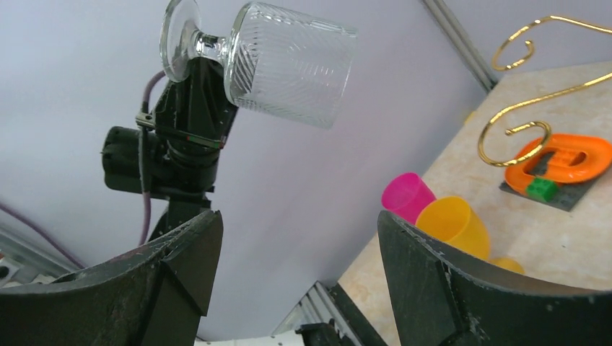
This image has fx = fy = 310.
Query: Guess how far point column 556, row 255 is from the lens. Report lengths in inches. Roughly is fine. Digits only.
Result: 18
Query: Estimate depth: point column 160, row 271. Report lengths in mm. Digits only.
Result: 86
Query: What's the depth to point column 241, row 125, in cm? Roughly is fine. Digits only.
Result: 70
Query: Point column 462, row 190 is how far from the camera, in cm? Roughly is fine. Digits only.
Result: 67
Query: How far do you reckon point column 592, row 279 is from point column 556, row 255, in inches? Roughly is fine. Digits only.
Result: 2
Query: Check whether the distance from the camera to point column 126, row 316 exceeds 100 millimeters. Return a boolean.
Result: false
